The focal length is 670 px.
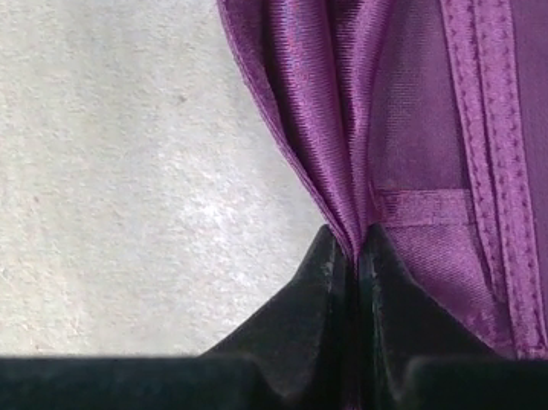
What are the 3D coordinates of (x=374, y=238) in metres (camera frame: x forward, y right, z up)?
(0.130, 0.020, -0.007)

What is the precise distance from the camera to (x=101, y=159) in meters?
0.171

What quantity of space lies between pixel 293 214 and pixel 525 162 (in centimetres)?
5.5

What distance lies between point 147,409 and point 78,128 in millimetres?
147

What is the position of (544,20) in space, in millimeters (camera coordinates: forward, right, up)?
(131, 56, 39)

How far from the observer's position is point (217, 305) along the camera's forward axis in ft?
0.559

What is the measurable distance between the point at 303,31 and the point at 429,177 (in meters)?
0.042

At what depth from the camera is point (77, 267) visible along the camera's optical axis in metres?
0.179

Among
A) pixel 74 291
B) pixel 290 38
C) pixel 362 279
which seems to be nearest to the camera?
pixel 362 279

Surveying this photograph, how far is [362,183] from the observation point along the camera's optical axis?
0.132 m

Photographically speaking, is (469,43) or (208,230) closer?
(469,43)

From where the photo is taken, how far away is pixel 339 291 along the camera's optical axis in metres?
0.105

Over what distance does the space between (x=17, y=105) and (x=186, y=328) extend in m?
0.070

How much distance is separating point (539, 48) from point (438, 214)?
1.64 inches

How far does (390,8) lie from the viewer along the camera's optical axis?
0.134m

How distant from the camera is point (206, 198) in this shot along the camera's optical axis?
6.51 inches

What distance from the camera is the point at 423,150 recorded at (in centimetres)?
14.3

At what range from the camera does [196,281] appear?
0.171 m

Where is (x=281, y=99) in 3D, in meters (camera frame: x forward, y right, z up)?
(0.133, 0.002, 0.021)

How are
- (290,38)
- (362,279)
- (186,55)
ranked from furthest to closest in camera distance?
(186,55) > (290,38) > (362,279)

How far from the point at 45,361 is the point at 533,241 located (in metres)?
0.123

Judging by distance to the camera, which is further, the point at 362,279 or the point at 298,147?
the point at 298,147

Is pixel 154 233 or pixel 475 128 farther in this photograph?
pixel 154 233
